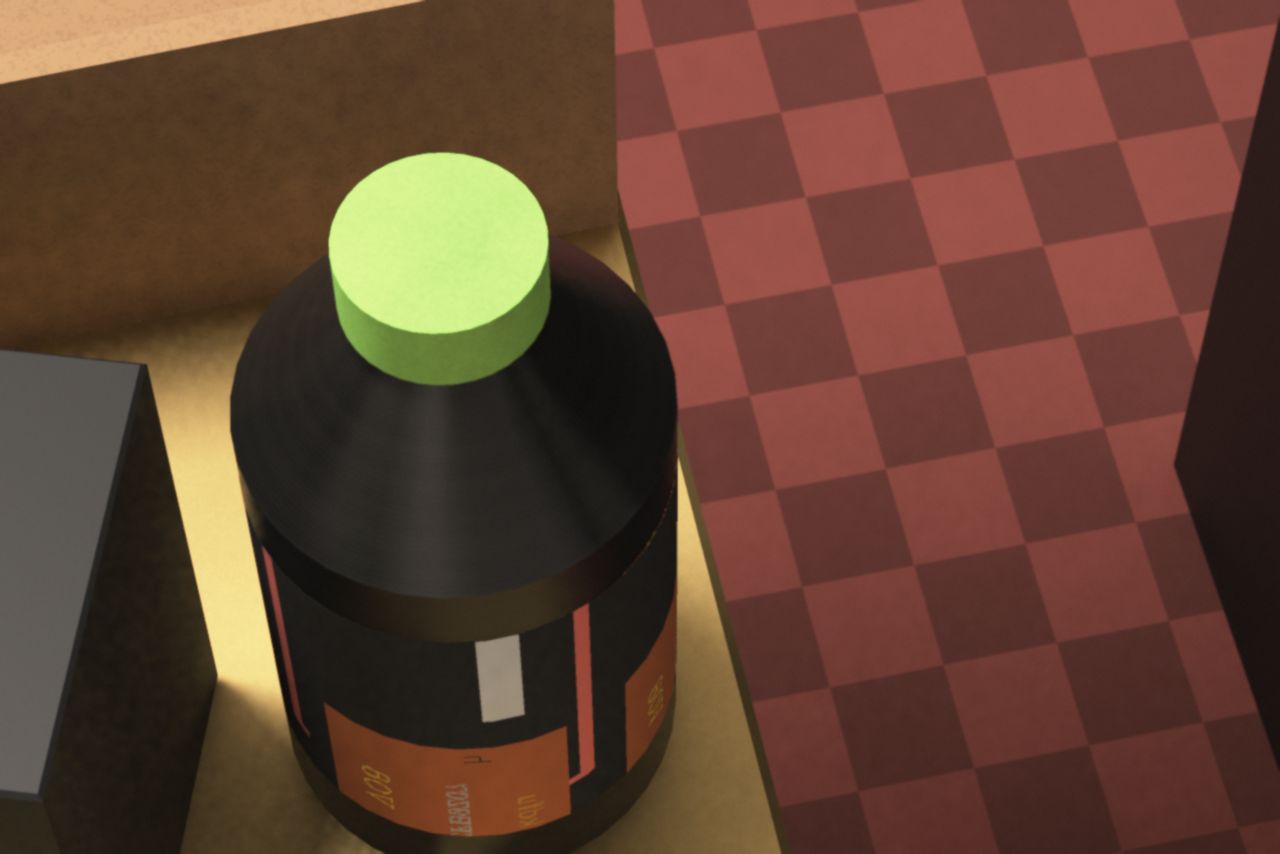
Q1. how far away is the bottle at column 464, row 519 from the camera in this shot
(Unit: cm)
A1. ~50.2 cm

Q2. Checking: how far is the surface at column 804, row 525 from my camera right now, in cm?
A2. ~165.0 cm

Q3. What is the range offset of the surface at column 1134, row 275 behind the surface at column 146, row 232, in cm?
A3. ~110.0 cm

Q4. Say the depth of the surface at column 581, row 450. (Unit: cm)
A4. ~50.6 cm

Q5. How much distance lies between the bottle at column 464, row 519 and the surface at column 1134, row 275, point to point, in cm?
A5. ~125.1 cm

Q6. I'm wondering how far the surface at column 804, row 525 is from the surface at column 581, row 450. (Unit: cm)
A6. ~114.8 cm

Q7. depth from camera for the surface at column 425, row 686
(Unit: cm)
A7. ~53.0 cm

